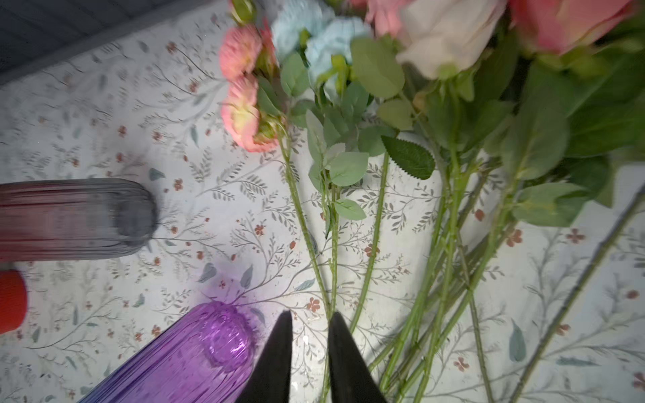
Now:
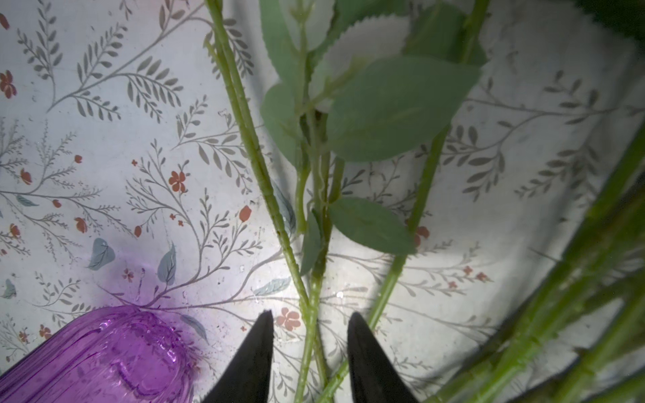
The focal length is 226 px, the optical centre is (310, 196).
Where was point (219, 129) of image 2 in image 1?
[282, 205]
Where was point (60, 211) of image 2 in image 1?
[189, 248]
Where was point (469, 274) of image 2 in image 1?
[400, 270]
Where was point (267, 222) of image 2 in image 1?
[304, 248]
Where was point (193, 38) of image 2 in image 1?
[274, 167]
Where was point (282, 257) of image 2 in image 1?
[311, 267]
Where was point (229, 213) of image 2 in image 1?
[284, 244]
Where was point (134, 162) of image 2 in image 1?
[237, 220]
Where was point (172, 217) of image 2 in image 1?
[254, 248]
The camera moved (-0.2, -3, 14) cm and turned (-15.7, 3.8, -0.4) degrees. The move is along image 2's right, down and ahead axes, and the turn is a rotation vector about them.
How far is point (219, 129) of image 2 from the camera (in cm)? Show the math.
In image 1: (282, 205)
Lens distortion: small
Without the rotation = (282, 205) rotated by (15.7, -3.8, 0.4) degrees = (266, 142)
Parallax in x = 266 - 219 = 47 px
Pixels from centre = 266 - 310 = -44 px
Depth = (focal length × move right - pixels from centre × move ahead) / parallax = (226 × (-0.2) - (-44) × 14) / 47 = (-45.2 - (-616)) / 47 = 570.8 / 47 = 12.1 cm
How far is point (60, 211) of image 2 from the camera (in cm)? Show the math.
In image 1: (189, 248)
Lens distortion: small
Without the rotation = (189, 248) rotated by (15.7, -3.8, 0.4) degrees = (172, 185)
Parallax in x = 172 - 60 = 112 px
Pixels from centre = 172 - 310 = -138 px
Depth = (focal length × move right - pixels from centre × move ahead) / parallax = (226 × (-0.2) - (-138) × 14) / 112 = (-45.2 - (-1932)) / 112 = 1886.8 / 112 = 16.8 cm
